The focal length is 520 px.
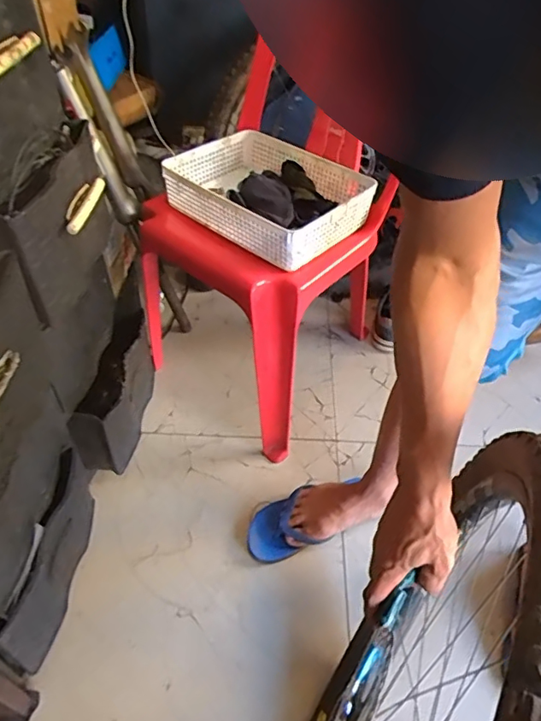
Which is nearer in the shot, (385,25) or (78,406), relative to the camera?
(78,406)

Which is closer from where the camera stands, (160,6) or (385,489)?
(385,489)

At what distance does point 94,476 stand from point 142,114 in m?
0.83

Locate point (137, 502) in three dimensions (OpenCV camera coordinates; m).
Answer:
(-0.258, 0.275, 1.033)

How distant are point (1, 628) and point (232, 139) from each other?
0.89 metres

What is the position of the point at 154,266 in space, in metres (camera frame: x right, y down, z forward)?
(-0.226, -0.185, 1.018)

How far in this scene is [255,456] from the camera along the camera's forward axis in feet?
3.67

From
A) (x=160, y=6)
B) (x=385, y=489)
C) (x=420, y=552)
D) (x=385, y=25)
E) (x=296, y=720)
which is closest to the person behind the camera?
(x=420, y=552)

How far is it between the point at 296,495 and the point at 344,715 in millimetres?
504

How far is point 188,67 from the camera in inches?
52.75

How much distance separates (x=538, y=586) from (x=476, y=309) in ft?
0.69

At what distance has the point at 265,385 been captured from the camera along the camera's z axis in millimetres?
935

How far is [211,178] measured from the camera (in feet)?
3.34

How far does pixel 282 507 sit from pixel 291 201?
1.890 feet

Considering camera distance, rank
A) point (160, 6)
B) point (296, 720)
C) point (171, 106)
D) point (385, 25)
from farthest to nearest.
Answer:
point (171, 106) > point (160, 6) > point (385, 25) > point (296, 720)

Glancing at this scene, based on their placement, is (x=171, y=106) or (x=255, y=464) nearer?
(x=255, y=464)

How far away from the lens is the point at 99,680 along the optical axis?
2.736ft

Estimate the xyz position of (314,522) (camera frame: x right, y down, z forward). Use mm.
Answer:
(80, 293, 965)

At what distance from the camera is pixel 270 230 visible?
2.682 ft

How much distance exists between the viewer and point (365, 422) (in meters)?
1.17

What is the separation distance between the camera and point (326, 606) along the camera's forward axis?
2.959 feet

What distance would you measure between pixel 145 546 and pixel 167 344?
0.51m

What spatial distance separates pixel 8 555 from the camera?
0.71 metres
